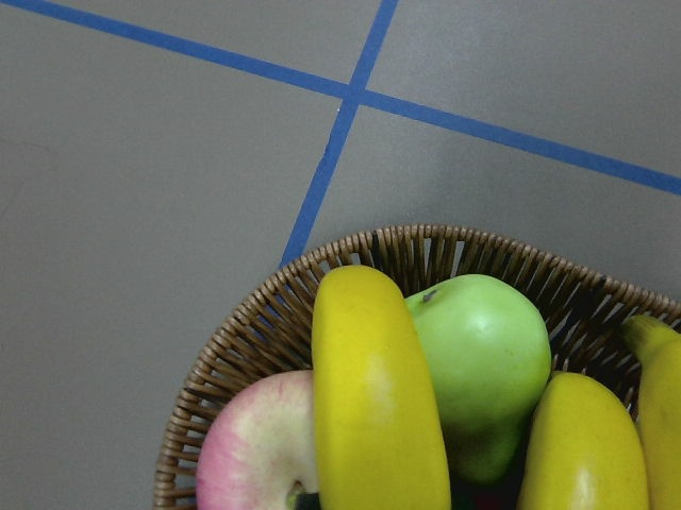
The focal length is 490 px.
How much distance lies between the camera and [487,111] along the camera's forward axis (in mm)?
286

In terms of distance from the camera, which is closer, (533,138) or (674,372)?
(674,372)

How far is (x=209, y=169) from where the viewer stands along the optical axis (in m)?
0.286

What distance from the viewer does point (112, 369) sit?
261mm

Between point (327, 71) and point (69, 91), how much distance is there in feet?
0.525

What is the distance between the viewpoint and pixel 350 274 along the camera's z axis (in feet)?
0.603

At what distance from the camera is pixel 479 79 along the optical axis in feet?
0.956

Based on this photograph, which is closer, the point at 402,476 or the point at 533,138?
the point at 402,476

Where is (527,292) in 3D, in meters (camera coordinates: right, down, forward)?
(0.085, 0.018, 0.223)

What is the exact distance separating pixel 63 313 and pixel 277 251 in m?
0.122

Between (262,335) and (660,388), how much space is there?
5.93 inches

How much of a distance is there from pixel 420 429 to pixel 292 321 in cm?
9.9

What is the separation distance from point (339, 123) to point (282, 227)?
0.071m

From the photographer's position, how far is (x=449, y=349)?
17.4cm

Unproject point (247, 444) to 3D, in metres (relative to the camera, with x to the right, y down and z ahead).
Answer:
(-0.030, 0.062, 0.158)

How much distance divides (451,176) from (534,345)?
5.05 inches

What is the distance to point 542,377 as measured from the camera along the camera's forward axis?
173 mm

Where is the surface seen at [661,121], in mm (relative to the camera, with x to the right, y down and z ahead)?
(183, -75, 279)

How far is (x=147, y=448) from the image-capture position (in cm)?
25.1

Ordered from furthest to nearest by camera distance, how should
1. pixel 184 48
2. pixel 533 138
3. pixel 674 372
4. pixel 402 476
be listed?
pixel 184 48 > pixel 533 138 > pixel 674 372 > pixel 402 476

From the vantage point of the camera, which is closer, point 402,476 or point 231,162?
point 402,476

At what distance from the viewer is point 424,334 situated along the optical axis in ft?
0.593

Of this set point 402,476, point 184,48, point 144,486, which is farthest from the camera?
point 184,48
